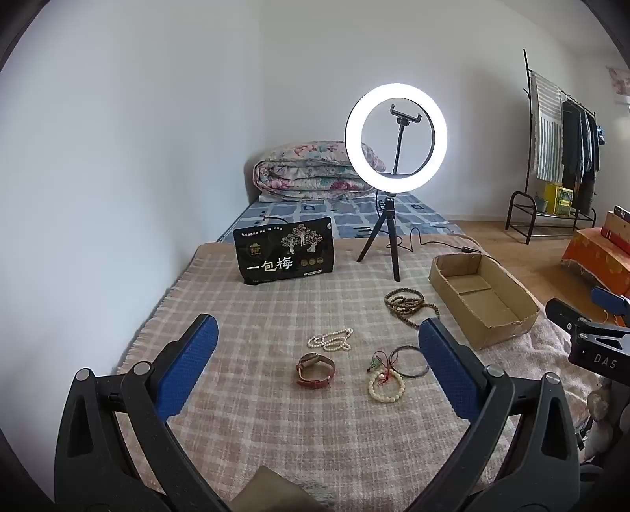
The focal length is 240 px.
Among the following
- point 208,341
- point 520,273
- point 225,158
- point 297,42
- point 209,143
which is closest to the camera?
point 208,341

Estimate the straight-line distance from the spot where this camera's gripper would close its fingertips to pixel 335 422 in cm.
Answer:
24.3

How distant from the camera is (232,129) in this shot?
1.028 metres

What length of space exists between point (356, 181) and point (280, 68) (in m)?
1.065

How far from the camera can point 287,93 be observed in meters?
1.504

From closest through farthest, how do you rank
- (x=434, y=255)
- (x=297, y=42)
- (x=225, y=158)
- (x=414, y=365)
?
1. (x=414, y=365)
2. (x=434, y=255)
3. (x=225, y=158)
4. (x=297, y=42)

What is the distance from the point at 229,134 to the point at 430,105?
2.919 ft

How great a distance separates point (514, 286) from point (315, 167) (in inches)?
44.36

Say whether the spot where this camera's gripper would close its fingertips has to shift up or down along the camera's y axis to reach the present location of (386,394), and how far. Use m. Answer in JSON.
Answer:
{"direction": "down", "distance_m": 0.180}

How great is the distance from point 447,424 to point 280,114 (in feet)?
6.148

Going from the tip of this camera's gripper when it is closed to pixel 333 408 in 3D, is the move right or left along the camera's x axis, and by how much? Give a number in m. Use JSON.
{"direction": "right", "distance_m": 0.026}

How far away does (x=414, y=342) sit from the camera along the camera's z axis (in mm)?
387

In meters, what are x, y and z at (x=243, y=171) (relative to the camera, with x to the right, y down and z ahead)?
(-0.391, -0.420, 1.240)

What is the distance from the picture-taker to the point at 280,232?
56.1 centimetres

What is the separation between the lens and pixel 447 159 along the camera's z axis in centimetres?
169.7

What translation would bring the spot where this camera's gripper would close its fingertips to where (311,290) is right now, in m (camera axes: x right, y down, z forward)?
(-0.010, 0.061, 0.426)

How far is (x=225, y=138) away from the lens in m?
0.945

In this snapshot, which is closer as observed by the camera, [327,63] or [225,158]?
[225,158]

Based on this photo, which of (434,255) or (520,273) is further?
(520,273)

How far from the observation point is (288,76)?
1.445 m

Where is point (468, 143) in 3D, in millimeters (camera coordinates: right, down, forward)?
(1289, -882, 1616)

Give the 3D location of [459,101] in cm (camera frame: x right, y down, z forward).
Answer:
(118.1, -120.9, 145.9)

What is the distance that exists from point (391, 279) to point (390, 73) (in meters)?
1.661

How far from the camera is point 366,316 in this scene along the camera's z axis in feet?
1.526

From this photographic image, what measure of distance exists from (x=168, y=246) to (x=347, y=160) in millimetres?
998

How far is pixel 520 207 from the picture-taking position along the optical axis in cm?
148.7
